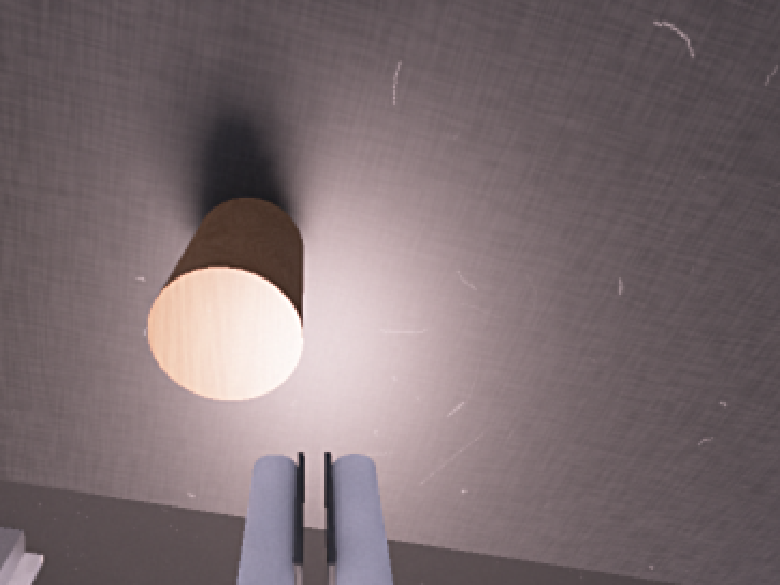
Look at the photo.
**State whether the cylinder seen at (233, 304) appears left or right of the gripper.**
left

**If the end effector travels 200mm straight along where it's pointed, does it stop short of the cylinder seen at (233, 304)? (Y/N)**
N

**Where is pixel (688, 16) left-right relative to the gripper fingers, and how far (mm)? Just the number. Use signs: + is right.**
+159

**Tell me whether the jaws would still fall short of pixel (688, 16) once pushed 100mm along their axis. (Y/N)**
Y

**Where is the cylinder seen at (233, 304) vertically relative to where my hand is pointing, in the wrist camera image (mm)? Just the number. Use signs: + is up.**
+9

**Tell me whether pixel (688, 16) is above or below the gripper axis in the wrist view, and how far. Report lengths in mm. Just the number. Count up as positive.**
+98

